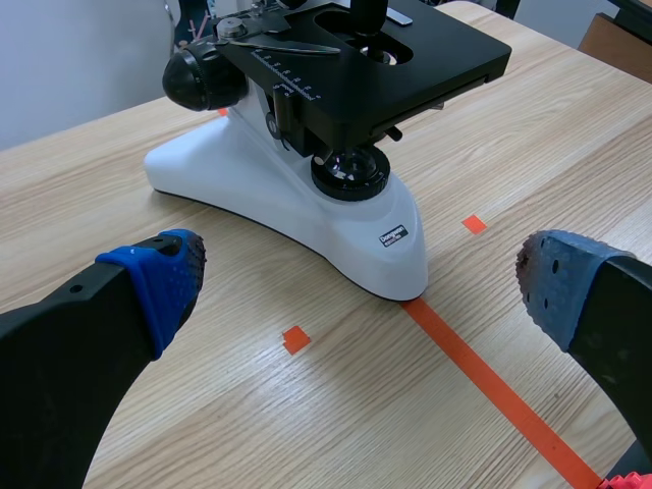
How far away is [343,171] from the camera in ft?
1.034

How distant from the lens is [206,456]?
0.272 metres

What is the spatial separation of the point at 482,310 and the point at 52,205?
436 millimetres

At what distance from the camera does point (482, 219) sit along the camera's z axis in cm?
41.3

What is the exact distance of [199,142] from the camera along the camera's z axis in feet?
1.277

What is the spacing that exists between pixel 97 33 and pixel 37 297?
119.7cm

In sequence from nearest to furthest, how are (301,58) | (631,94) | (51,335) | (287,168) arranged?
(51,335) → (301,58) → (287,168) → (631,94)

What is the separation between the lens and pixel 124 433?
27.9cm

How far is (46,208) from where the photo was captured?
40.8cm

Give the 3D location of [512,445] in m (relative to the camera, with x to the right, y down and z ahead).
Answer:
(0.129, 0.137, 0.280)

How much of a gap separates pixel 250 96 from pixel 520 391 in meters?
0.315

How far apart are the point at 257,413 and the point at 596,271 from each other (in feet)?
0.849

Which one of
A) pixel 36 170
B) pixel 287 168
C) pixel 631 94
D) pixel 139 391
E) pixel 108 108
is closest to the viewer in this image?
pixel 139 391

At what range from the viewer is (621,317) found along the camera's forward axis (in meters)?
0.081

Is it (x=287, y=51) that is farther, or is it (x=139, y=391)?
(x=139, y=391)

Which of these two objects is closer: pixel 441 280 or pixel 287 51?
pixel 287 51

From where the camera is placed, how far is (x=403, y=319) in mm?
340

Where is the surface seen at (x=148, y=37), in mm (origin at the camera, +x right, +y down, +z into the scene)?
(-604, -716, 1322)

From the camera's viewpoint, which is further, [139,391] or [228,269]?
[228,269]

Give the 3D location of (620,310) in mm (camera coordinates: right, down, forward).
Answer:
(59, 12, 81)

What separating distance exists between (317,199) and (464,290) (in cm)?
15.6

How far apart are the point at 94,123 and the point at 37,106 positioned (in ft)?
3.012

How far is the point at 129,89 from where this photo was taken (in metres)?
1.361
